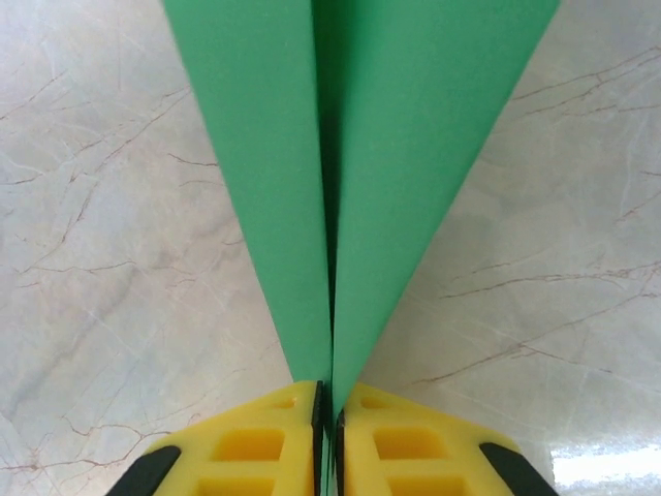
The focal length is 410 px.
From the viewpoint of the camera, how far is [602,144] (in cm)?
8.9

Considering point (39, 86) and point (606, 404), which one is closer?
point (606, 404)

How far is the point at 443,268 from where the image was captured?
0.10m

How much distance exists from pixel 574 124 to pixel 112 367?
138 millimetres

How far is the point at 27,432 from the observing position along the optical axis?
0.12m

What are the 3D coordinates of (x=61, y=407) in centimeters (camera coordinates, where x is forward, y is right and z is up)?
(12.3, -8.0, -4.8)

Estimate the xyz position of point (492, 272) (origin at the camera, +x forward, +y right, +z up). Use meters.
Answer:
(0.094, 0.039, -0.005)

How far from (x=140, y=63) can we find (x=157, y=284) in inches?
2.58

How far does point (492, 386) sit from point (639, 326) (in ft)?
0.11

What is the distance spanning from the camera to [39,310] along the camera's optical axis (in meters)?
0.13

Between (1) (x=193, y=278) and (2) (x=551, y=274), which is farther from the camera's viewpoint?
(1) (x=193, y=278)

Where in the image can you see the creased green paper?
(413, 155)

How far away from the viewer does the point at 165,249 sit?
0.378ft

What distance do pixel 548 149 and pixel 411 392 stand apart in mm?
65

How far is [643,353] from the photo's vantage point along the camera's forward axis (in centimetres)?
8.6

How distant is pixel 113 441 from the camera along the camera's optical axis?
0.387 ft

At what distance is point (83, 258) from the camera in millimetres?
122

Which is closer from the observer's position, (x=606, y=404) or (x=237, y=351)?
(x=606, y=404)
